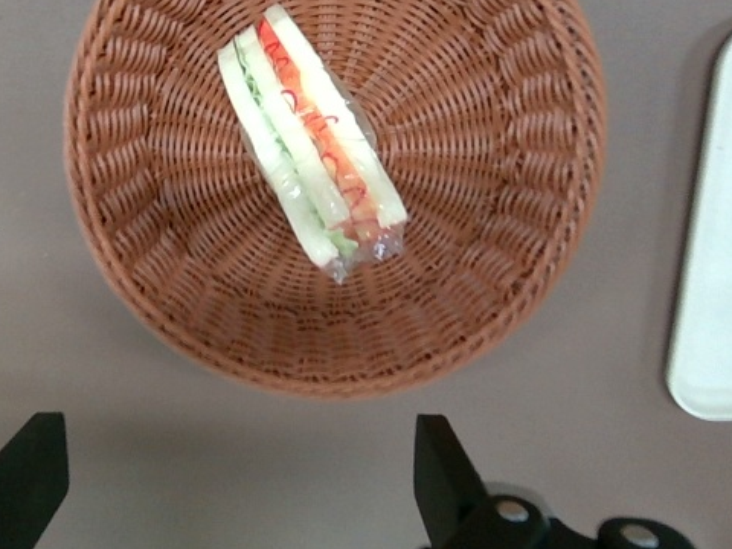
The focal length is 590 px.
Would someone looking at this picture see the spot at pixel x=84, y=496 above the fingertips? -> No.
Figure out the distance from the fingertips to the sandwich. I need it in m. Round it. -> About 0.15 m straight-line.
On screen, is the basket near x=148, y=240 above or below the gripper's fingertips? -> The basket near x=148, y=240 appears above the gripper's fingertips in the image.
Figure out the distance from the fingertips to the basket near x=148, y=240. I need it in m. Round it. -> About 0.22 m straight-line.
